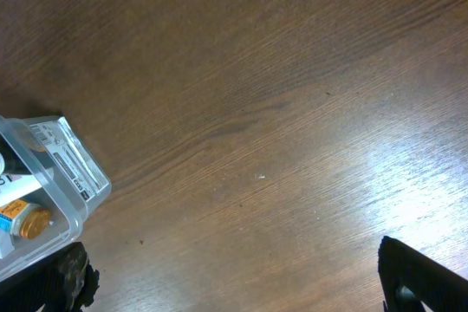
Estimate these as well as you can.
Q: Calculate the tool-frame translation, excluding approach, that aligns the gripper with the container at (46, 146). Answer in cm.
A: 16.8 cm left, 3.2 cm down.
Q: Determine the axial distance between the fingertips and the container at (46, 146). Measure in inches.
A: Around 6.8 in.
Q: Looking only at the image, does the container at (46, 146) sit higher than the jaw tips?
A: Yes.
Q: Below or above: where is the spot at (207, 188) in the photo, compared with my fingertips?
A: Above.
